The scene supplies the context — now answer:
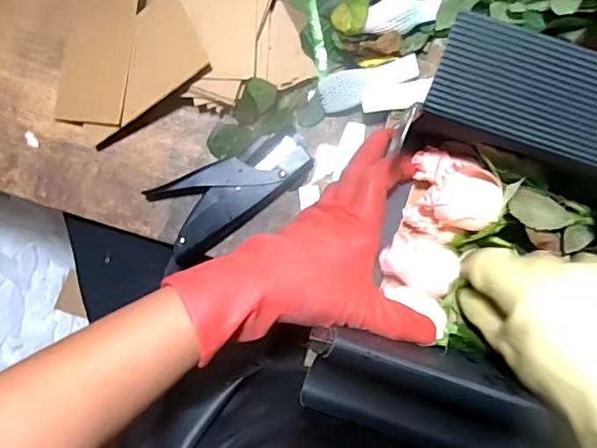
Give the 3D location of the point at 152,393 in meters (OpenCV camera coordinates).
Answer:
(-0.089, 0.103, 0.315)

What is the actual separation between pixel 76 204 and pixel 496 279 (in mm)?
372

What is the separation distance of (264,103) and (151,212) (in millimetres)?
147

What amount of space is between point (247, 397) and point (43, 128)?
1.010 ft

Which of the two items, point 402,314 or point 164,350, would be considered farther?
point 402,314

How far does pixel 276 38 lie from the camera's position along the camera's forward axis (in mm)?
457

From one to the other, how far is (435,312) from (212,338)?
156 millimetres

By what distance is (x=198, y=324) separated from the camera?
29.8 centimetres

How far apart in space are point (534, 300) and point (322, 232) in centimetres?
13.4

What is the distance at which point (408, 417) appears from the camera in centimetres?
39.9

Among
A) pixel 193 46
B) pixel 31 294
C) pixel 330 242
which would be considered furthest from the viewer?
pixel 31 294

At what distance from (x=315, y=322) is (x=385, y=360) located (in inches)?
2.02

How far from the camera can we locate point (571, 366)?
10.42 inches

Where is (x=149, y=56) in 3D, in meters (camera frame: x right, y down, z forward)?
(-0.129, -0.145, 0.448)

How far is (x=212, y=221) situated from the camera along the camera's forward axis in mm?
465

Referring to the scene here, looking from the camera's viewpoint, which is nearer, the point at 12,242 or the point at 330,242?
the point at 330,242

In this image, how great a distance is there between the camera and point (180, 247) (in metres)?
0.462

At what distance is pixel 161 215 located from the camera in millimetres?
485

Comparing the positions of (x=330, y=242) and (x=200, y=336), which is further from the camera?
(x=330, y=242)

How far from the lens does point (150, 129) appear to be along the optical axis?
1.576 ft

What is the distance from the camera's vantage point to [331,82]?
0.459m

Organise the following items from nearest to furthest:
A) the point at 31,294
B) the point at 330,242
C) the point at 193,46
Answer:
the point at 330,242
the point at 193,46
the point at 31,294

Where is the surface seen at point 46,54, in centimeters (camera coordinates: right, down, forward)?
(-23.4, -15.7, 47.9)
